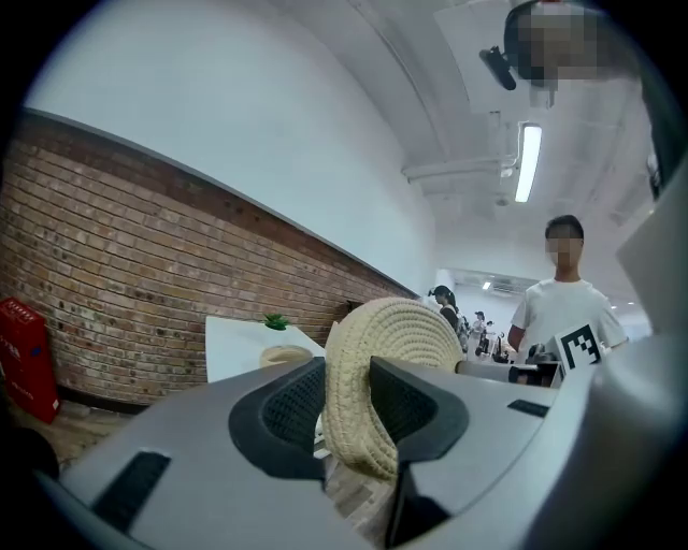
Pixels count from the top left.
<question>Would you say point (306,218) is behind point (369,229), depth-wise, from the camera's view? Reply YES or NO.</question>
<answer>NO</answer>
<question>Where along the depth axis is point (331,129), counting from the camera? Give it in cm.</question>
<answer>99.5 cm</answer>
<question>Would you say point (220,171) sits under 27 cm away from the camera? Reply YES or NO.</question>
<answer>NO</answer>
